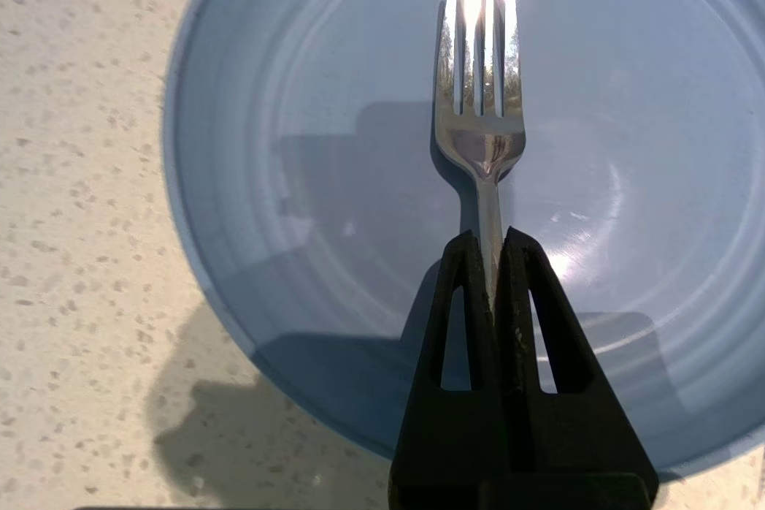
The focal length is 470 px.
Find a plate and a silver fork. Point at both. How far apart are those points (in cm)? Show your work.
Plate: pixel (706, 188), depth ~ 14.7 cm
Silver fork: pixel (479, 97), depth ~ 13.9 cm
Difference in the image plane ~ 7.7 cm
Depth difference = 14.7 - 13.9 = 0.8 cm
Distance = sqrt(difference in the image plane**2 + depth difference**2) = sqrt(7.7**2 + 0.8**2) = 7.7 cm
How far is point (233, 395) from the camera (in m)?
0.14
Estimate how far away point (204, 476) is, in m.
0.14
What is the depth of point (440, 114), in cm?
13.8
